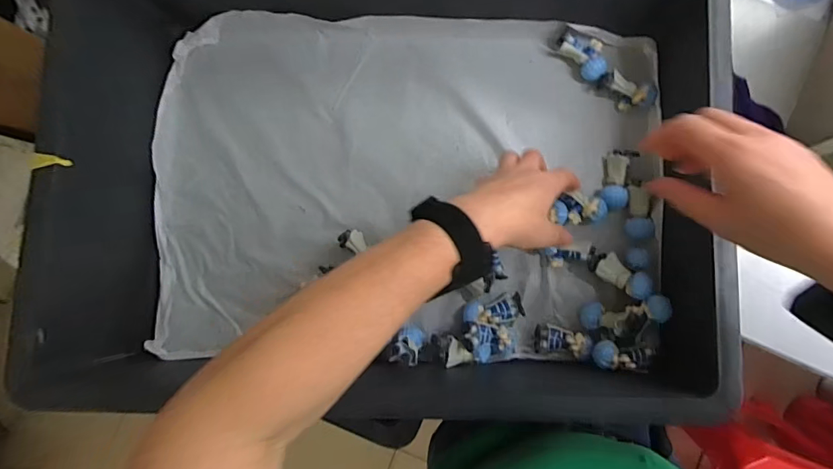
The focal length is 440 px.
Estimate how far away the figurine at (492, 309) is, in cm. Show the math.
Endpoints: (461, 318), (522, 305)
Actual span ~ 6.4 cm
Span in pixels = sqrt((522 - 461)**2 + (318 - 305)**2) = 62 px
Depth = focal length * actual span / span in pixels = 440 * 6.4 / 62 = 45.4 cm
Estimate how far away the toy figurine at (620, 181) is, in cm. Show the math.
Endpoints: (623, 150), (610, 211)
Actual span ~ 6.7 cm
Span in pixels = sqrt((623 - 610)**2 + (211 - 150)**2) = 62 px
Depth = focal length * actual span / span in pixels = 440 * 6.7 / 62 = 47.5 cm
